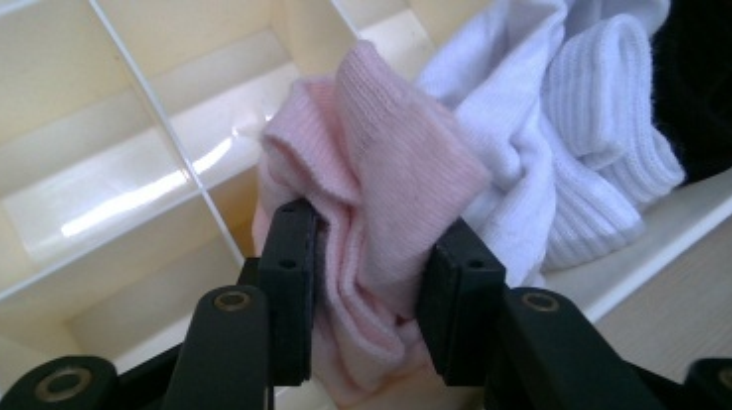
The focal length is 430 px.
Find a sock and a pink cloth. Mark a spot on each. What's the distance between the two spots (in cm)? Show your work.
Sock: pixel (598, 86), depth ≈ 9.3 cm
Pink cloth: pixel (332, 135), depth ≈ 9.4 cm
Gap across the image ≈ 5.9 cm
Depth gap = 9.4 − 9.3 = 0.1 cm
Distance = √(gap across the image² + depth gap²) = √(5.9² + 0.1²) = 5.9 cm
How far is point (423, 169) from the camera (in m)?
0.08
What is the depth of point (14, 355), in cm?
10.1
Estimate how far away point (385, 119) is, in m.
0.08
